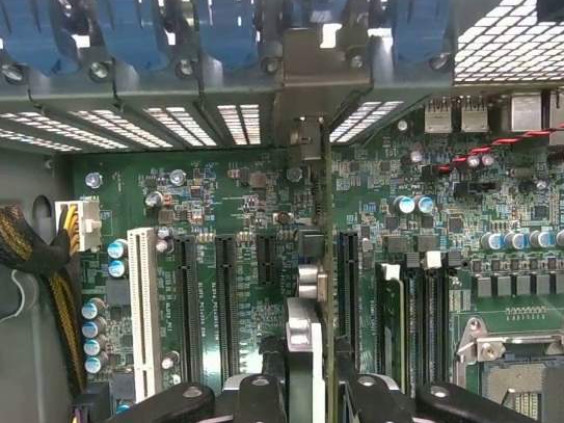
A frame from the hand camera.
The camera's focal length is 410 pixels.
I want to know how far the green motherboard at (262, 211) is from the camera. If something is missing from the image, reply null.
Answer: 208 millimeters
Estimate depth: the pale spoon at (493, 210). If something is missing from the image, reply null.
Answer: null
Could you work out the distance between the point at (302, 402) and the point at (437, 188)?
Answer: 135 millimeters
